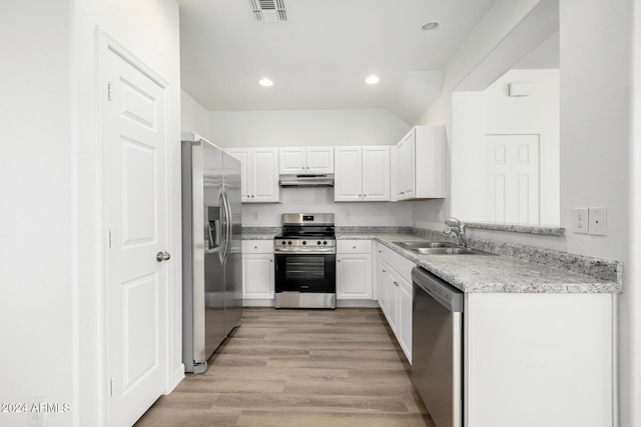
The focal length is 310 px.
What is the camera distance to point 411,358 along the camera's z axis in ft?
7.31

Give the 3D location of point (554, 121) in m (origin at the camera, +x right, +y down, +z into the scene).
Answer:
(2.78, -1.09, 3.68)

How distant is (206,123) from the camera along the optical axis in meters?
4.64

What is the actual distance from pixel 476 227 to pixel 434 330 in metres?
1.29

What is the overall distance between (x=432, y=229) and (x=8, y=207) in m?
3.51

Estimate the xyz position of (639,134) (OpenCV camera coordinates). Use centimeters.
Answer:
(124, -31, 120)

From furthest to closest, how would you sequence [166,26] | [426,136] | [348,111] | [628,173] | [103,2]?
[348,111] > [426,136] > [166,26] > [103,2] > [628,173]

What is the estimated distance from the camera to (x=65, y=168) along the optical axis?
1347 mm

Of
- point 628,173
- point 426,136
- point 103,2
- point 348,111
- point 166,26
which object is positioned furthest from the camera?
point 348,111

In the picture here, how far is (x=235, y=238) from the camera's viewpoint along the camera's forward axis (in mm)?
3232

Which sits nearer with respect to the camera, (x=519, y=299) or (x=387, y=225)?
(x=519, y=299)

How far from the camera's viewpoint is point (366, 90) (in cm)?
388

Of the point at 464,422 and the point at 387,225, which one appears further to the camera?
the point at 387,225

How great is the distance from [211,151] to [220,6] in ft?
3.48

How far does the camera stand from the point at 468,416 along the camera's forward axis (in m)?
1.30

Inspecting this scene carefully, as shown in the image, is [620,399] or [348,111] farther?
[348,111]

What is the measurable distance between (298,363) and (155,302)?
1.23m

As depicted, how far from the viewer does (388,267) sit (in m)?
3.21

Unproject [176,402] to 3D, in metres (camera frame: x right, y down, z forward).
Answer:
(-0.94, 1.24, 2.03)

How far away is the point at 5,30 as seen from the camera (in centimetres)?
133

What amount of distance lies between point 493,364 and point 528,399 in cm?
19

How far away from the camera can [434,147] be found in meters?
3.20

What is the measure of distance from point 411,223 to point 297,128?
2.19 meters
